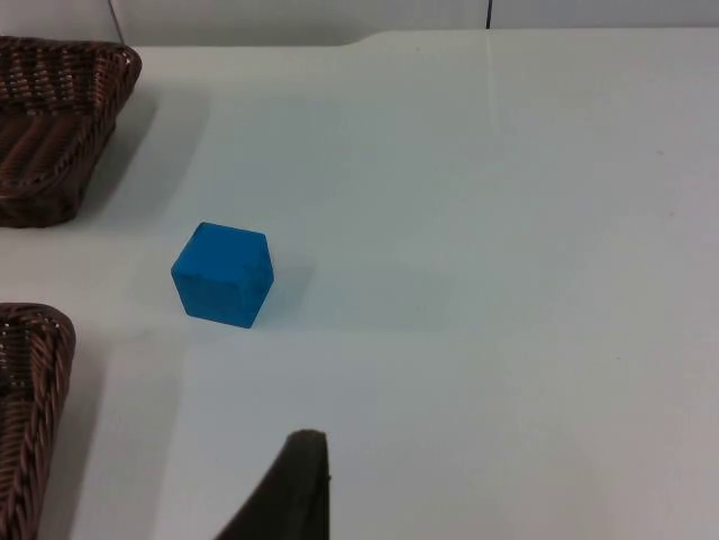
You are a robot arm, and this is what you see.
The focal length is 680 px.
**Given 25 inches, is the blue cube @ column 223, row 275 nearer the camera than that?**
yes

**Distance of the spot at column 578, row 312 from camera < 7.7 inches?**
no

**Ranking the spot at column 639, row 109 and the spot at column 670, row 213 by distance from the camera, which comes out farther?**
the spot at column 639, row 109

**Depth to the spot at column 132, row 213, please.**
22.1 inches

